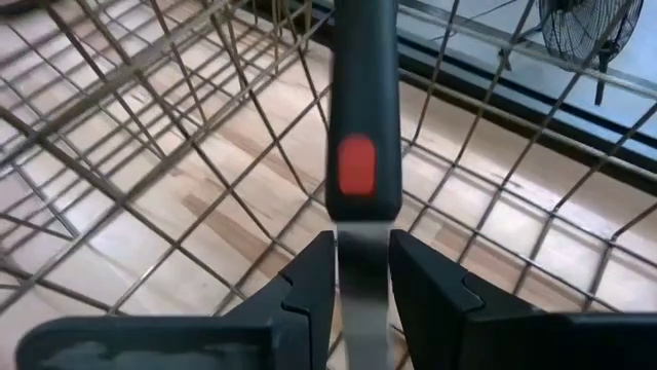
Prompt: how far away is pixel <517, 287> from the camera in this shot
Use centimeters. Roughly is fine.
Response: That's 14 centimeters.

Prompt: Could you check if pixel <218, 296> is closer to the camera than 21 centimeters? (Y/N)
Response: Y

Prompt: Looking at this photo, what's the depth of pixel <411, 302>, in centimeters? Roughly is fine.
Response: That's 8 centimeters.

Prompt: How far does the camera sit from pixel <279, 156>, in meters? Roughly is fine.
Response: The depth is 0.19 meters.

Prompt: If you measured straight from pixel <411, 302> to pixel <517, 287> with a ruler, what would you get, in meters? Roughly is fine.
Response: It comes to 0.09 meters.

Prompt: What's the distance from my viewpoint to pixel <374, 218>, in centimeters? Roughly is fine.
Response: 9 centimeters from the camera.

